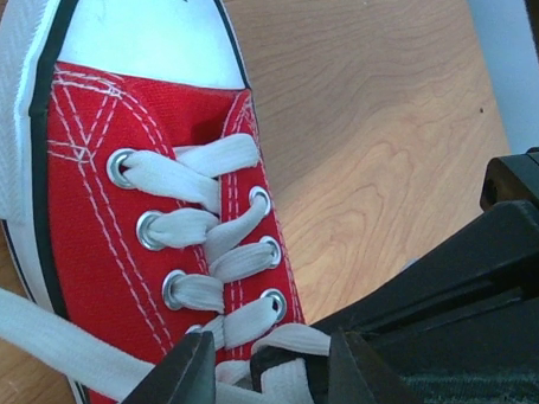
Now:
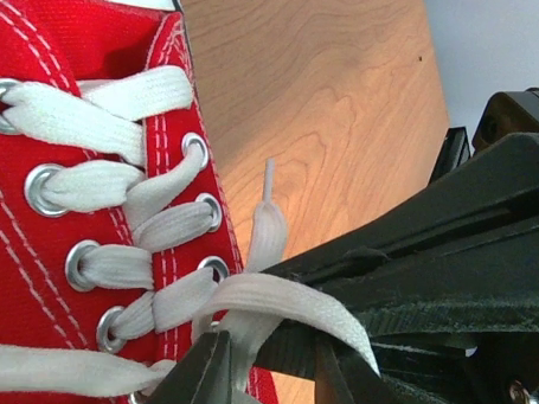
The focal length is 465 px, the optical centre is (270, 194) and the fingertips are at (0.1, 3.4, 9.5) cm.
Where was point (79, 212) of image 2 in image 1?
[173, 247]
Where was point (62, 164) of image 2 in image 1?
[161, 210]
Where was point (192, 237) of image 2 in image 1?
[256, 272]
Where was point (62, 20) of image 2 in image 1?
[163, 103]
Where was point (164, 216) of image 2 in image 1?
[233, 253]
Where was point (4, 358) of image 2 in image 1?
[117, 356]
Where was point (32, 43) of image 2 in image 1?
[144, 122]
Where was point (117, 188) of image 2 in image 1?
[200, 230]
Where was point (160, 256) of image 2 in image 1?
[230, 286]
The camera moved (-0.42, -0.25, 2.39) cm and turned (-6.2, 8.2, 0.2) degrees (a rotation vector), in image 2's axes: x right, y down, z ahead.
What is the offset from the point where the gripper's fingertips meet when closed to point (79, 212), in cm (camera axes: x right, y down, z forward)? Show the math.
Same point in image 1: (173, 247)
Lens distortion: small
Without the rotation = (173, 247) rotated by (6.2, -8.2, -0.2) degrees = (102, 198)
Disparity in x = 102 − 79 = 23 px
Pixels from centre = 102 − 270 = -168 px
Depth = (focal length × move right − pixels from centre × move ahead) / disparity = (465 × (-0.42) − (-168) × 2.39) / 23 = (-195.3 − (-401.52)) / 23 = 206.22 / 23 = 9.0 cm
Right of the camera = (x − centre x) × depth / focal length = (79 − 270) × 9.0 / 465 = -3.7 cm
Down from the camera = (y − centre y) × depth / focal length = (212 − 194) × 9.0 / 465 = 0.3 cm
From the fingertips = (right, down, depth) − fingertips = (-3.7, 0.3, 9.0) − (0.1, 3.4, 9.5) = (-3.8, -3.1, -0.5) cm
Between the fingers? no
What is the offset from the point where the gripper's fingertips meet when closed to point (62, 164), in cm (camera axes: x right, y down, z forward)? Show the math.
Same point in image 1: (161, 210)
Lens distortion: small, but the shift is too small to rely on once the turn is undone
Depth by eye ≈ 8.7 cm
Right of the camera = (x − centre x) × depth / focal length = (62 − 270) × 8.7 / 465 = -3.9 cm
Down from the camera = (y − centre y) × depth / focal length = (164 − 194) × 8.7 / 465 = -0.6 cm
From the fingertips = (right, down, depth) − fingertips = (-3.9, -0.6, 8.7) − (0.1, 3.4, 9.5) = (-4.0, -4.0, -0.8) cm
Between the fingers? no
